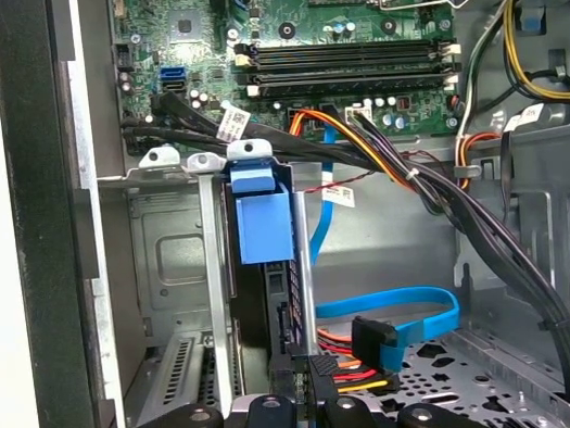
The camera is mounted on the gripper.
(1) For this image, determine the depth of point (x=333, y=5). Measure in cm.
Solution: 31
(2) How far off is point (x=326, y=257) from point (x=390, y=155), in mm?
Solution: 106
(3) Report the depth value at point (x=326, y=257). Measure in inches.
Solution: 13
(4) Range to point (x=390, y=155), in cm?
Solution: 27
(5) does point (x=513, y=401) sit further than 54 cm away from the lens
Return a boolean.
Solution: false
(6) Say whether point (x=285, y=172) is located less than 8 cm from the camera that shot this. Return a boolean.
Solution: false
